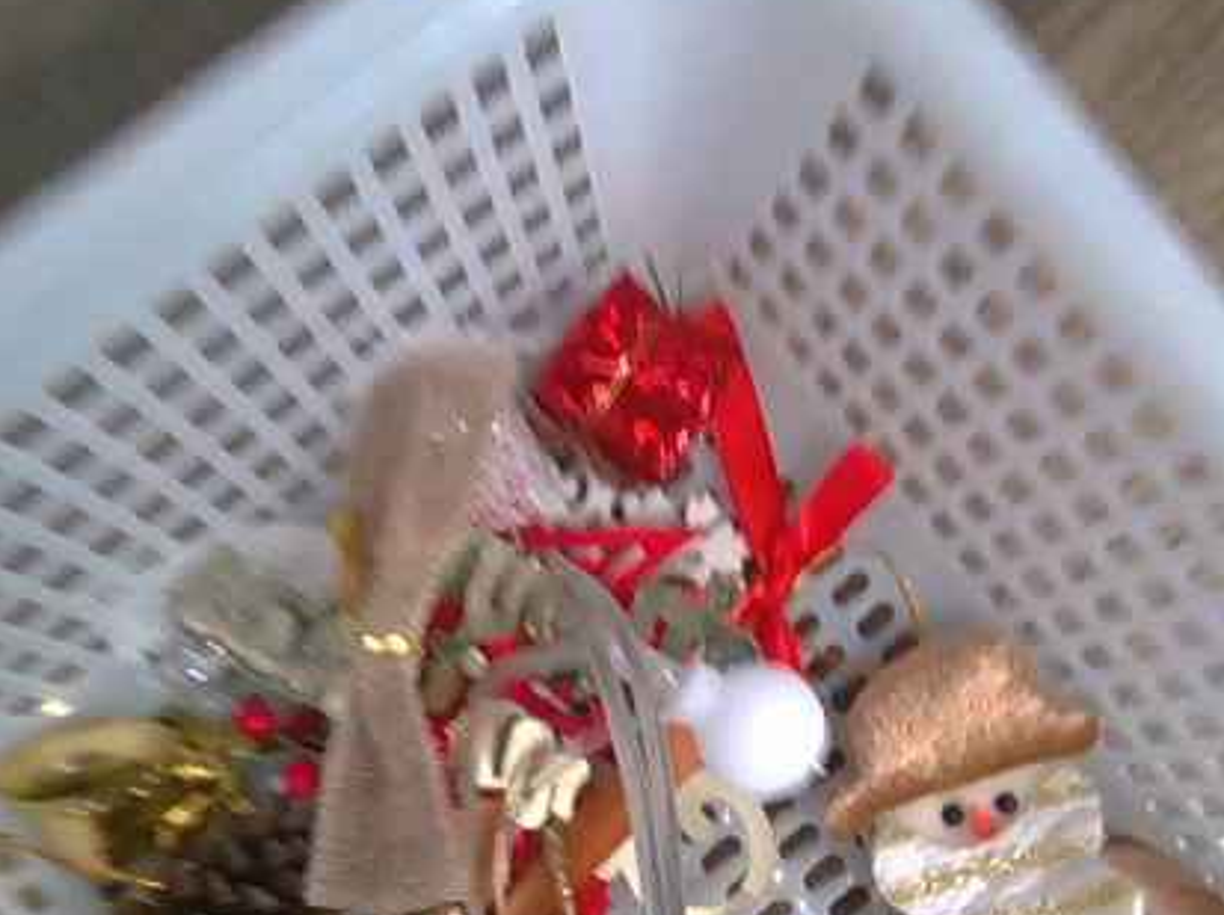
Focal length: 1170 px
**Question:** the ornament near (629, 383) how wide
A. 6.5 centimetres B. 4.6 centimetres C. 9.2 centimetres D. 3.3 centimetres
**Answer:** D.

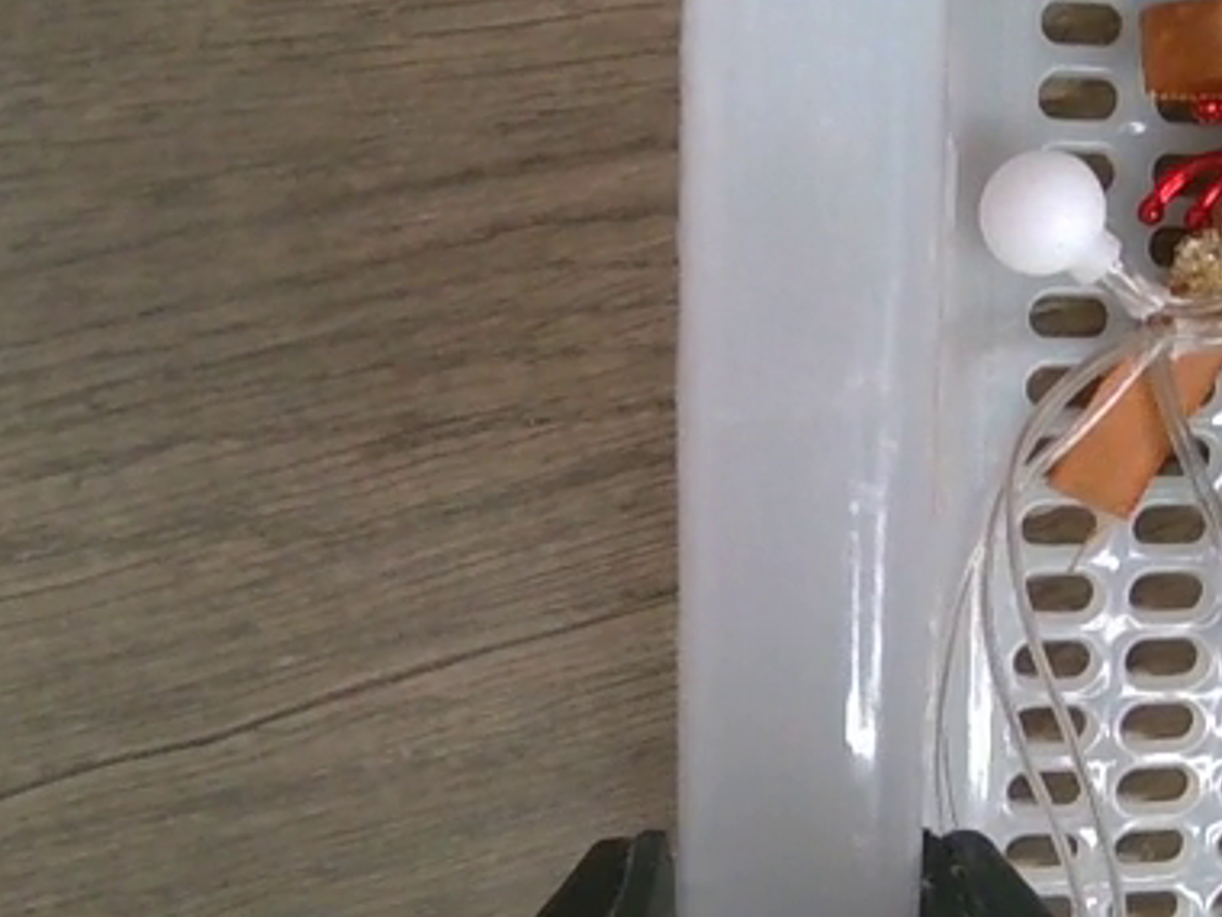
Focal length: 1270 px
**Question:** the small white bead near (1043, 201) how wide
Measure in centimetres.
**Answer:** 1.5 centimetres

